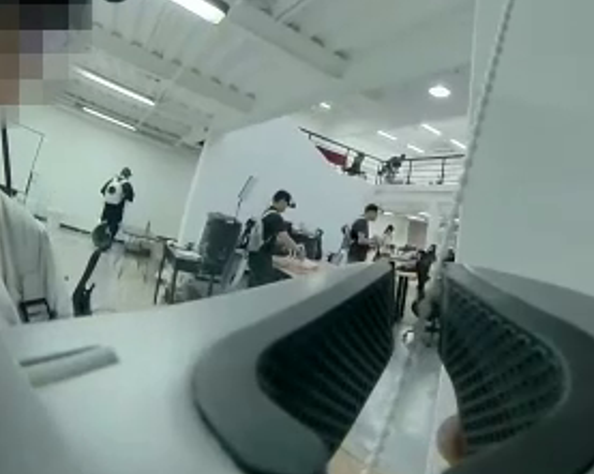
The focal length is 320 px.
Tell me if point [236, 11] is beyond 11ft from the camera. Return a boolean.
false
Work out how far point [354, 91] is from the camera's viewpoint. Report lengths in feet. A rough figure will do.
7ft
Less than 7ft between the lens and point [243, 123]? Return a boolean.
false
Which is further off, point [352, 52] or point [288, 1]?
point [352, 52]
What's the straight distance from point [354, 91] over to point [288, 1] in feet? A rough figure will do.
3ft
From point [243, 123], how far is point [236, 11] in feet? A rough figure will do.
7ft
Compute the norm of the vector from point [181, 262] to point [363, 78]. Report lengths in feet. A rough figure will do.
9ft
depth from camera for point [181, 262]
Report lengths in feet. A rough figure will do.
13ft
